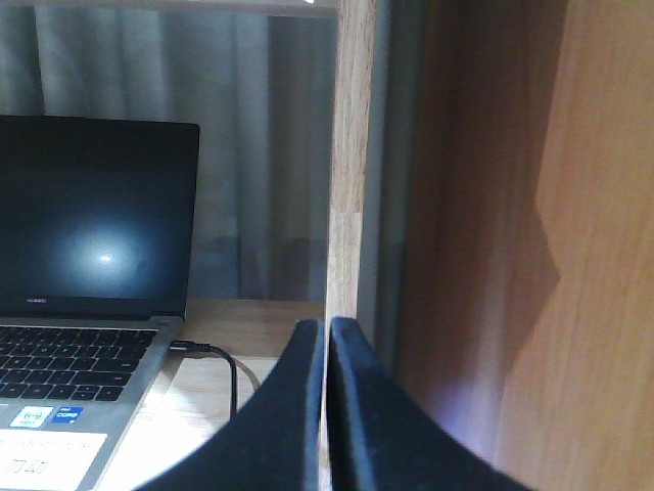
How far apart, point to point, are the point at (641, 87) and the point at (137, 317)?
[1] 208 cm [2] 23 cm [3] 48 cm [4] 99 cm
[3]
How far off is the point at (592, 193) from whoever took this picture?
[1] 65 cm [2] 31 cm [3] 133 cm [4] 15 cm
[2]
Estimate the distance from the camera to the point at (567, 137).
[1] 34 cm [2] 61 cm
[1]
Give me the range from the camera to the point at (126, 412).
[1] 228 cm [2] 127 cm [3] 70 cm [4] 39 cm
[4]
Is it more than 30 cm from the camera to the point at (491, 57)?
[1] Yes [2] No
[1]
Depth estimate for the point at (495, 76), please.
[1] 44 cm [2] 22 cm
[1]
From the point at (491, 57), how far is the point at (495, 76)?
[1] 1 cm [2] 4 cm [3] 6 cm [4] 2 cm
[4]
